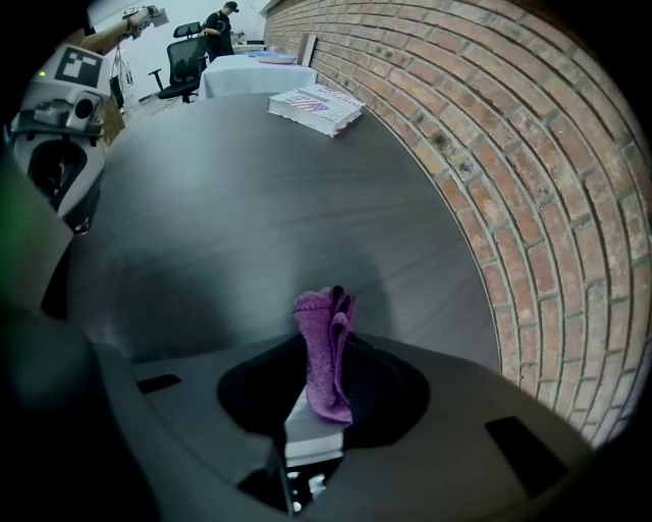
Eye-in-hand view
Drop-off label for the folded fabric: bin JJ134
Operator: depth check: the surface at (219,265) vs the surface at (243,354), which is farther
Robot: the surface at (219,265)
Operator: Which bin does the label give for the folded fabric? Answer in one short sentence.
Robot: The folded fabric goes in bin JJ134.
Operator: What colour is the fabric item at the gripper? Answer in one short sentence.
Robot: The fabric item is purple.
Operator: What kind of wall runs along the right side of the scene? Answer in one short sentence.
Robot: It is a brick wall.
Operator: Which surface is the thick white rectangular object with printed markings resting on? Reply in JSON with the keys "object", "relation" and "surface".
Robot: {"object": "thick white rectangular object with printed markings", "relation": "on", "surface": "dark grey tabletop"}
Operator: Compute the depth of the cloth at (326,352) in camera coordinates. Give it in inches.
Robot: about 3.3 inches
